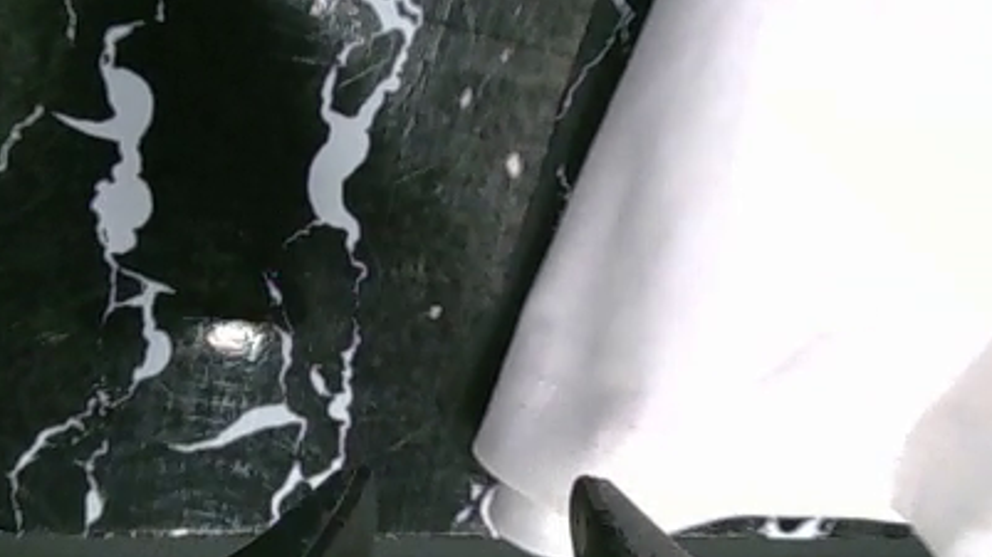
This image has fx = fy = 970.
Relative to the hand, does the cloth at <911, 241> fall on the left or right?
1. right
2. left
1

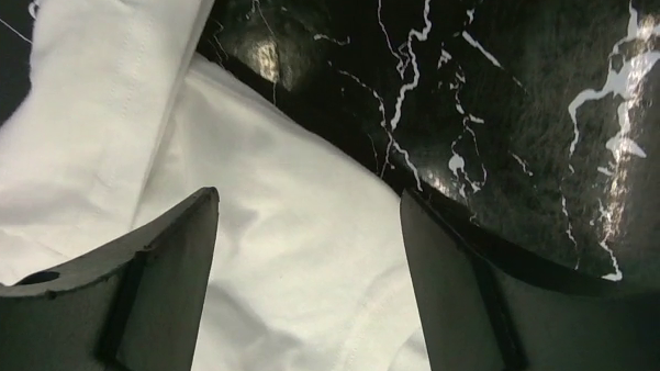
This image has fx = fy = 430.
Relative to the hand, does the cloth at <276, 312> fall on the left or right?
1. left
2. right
1

